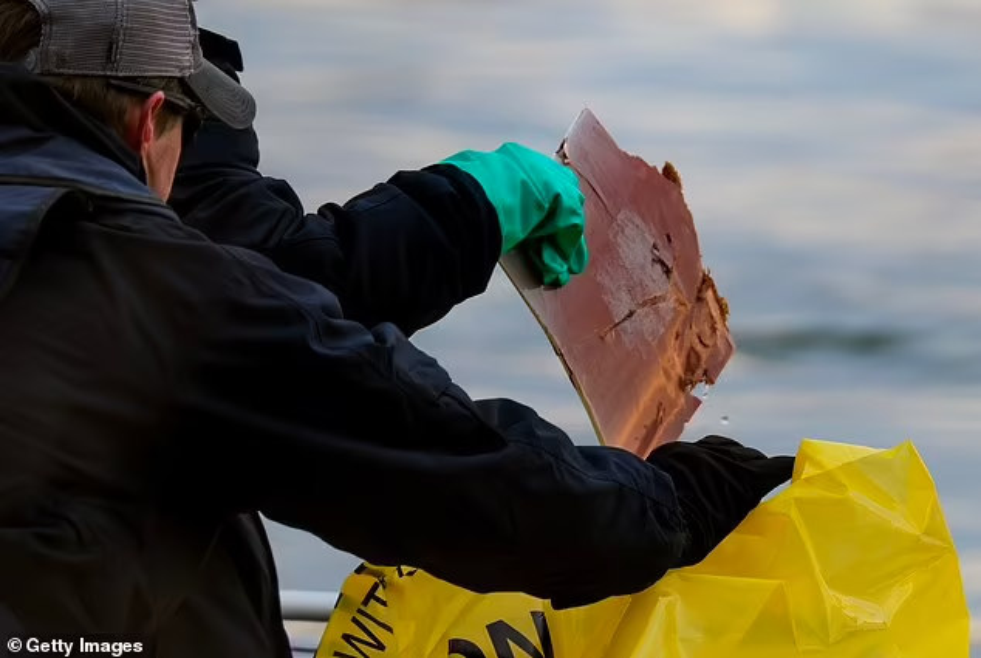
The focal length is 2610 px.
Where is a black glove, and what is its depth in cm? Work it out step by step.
Location: (718, 486)
Endpoints: (675, 565), (758, 451)
Apparent size = √((758 - 675)² + (565 - 451)²) = 141 px
Actual size ≈ 12.5 cm
Depth = focal length × actual size / apparent size = 2610 × 12.5 / 141 = 231.4 cm
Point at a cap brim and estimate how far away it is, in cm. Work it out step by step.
Location: (223, 96)
Endpoints: (195, 71), (251, 123)
Apparent size = √((251 - 195)² + (123 - 71)²) = 76 px
Actual size ≈ 6.4 cm
Depth = focal length × actual size / apparent size = 2610 × 6.4 / 76 = 219.8 cm
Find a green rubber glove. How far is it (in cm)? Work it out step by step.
Location: (534, 206)
Endpoints: (491, 152), (582, 271)
Apparent size = √((582 - 491)² + (271 - 152)²) = 150 px
Actual size ≈ 14.3 cm
Depth = focal length × actual size / apparent size = 2610 × 14.3 / 150 = 248.8 cm
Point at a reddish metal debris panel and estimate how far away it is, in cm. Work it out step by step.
Location: (632, 299)
Endpoints: (591, 113), (653, 448)
Apparent size = √((653 - 591)² + (448 - 113)²) = 341 px
Actual size ≈ 33.5 cm
Depth = focal length × actual size / apparent size = 2610 × 33.5 / 341 = 256.4 cm
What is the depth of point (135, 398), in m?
1.98
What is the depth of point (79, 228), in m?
1.98
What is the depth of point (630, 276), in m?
2.58
